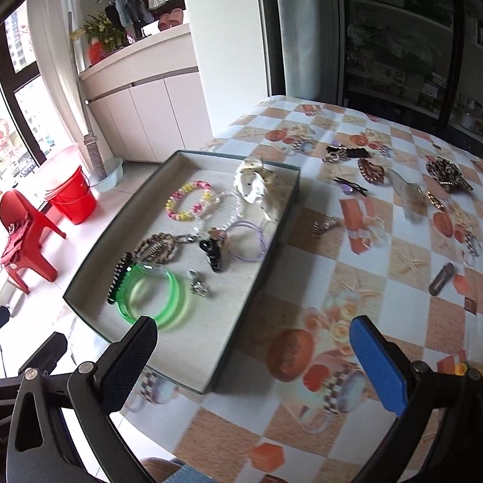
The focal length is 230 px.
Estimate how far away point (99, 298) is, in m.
0.236
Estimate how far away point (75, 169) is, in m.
1.024
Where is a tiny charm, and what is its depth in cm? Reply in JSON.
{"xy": [197, 287], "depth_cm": 23.5}
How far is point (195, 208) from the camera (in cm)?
28.4
